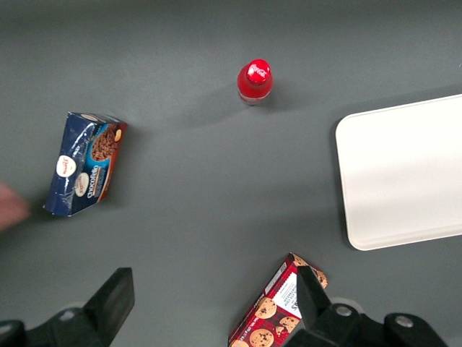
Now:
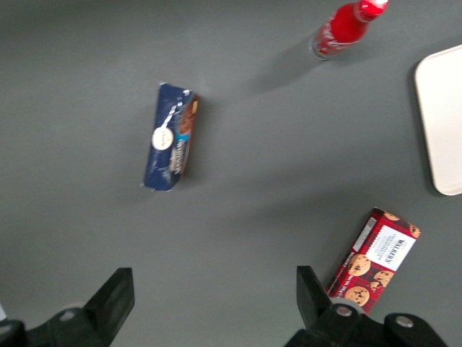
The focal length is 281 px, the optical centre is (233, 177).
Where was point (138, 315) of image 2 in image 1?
out of view
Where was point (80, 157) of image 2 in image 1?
out of view
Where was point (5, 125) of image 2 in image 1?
out of view
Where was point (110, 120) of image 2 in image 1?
out of view
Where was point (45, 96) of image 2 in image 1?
out of view
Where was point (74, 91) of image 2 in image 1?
out of view
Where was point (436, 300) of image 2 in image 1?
out of view
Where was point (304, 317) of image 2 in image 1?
on the gripper
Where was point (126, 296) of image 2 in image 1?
on the gripper
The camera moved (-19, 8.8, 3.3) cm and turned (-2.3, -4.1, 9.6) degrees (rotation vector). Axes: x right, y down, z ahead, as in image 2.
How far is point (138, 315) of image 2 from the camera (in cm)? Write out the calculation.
Same point in image 1: out of view, so can't triangulate
Depth ~ 56.0 cm
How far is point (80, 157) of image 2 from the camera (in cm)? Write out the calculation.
Same point in image 1: out of view, so can't triangulate
Depth ~ 49.7 cm
